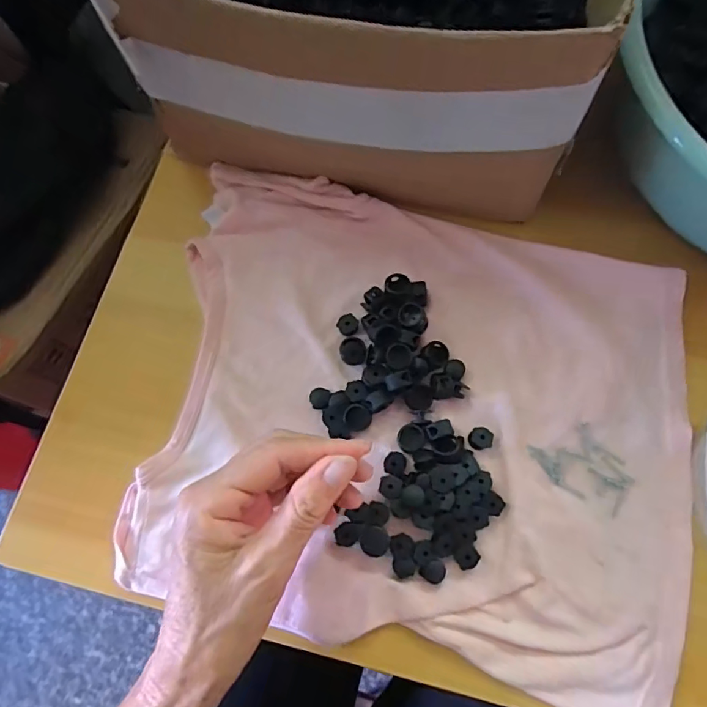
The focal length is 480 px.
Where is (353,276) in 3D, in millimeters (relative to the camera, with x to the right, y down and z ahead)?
(0, -53, 331)

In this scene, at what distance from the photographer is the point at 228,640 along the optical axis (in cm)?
20.3

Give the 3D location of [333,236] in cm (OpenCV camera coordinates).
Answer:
(-1.4, -8.2, 33.8)

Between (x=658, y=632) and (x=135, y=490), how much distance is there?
31.2cm

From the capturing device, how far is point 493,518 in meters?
0.284

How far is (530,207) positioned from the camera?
0.327 m

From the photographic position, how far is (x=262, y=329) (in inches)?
12.78

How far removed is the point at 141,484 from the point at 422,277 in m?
0.220

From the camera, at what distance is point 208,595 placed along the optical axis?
205mm

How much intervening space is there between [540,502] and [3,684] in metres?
0.849

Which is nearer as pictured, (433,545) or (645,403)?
(433,545)

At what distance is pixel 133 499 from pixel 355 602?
14.4 cm

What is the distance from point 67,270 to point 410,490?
338mm

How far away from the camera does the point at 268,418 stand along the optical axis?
12.05 inches

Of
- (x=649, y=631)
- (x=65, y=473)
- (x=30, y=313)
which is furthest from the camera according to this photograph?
(x=30, y=313)

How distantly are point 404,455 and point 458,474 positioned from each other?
0.034 meters

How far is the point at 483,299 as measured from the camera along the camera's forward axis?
0.325m

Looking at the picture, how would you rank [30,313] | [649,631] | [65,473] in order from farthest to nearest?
1. [30,313]
2. [65,473]
3. [649,631]

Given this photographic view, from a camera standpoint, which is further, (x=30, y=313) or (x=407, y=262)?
(x=30, y=313)

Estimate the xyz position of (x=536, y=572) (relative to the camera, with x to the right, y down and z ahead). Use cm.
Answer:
(10.5, 12.6, 27.7)

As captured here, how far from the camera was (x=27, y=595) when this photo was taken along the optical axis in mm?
756

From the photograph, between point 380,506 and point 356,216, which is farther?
point 356,216

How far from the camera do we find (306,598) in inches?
10.61
